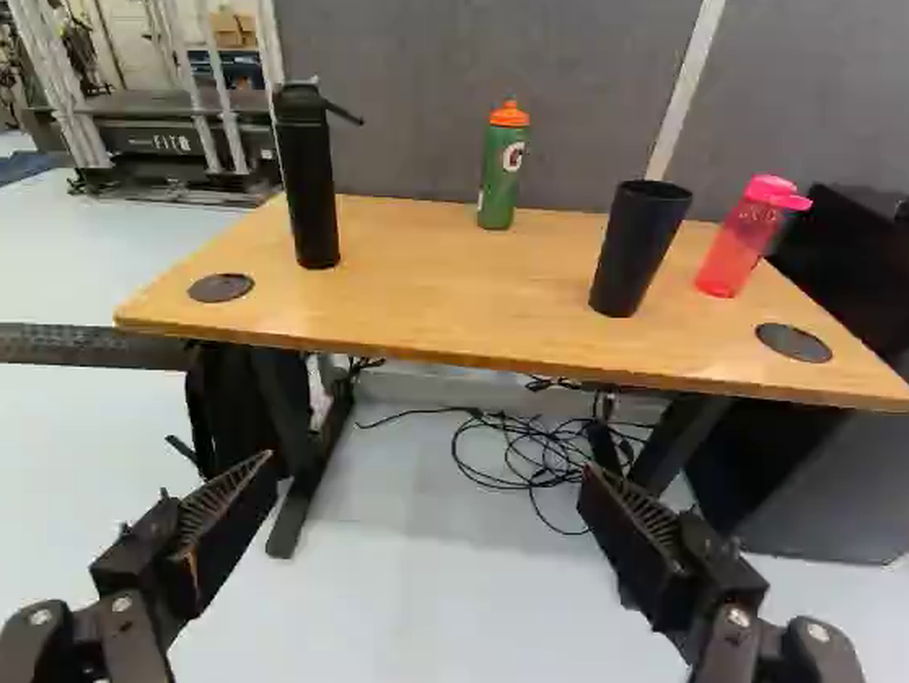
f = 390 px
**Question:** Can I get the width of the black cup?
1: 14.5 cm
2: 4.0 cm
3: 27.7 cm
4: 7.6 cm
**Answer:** 4: 7.6 cm

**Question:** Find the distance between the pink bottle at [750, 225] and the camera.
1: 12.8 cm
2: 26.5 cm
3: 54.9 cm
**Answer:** 3: 54.9 cm

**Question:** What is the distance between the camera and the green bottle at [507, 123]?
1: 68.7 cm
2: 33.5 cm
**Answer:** 1: 68.7 cm

